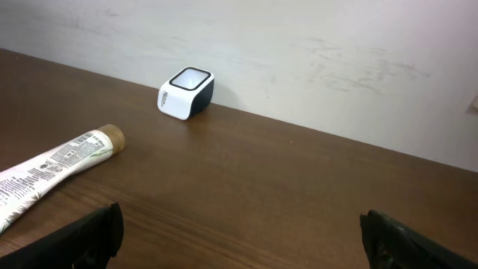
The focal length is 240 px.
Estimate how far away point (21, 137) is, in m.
0.402
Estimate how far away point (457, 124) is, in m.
0.532
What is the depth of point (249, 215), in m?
0.334
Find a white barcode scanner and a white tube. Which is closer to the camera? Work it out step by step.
White barcode scanner: at (184, 96), depth ~ 52.6 cm
White tube: at (30, 178), depth ~ 27.4 cm
Comparison: 27.4 < 52.6
Closer: white tube
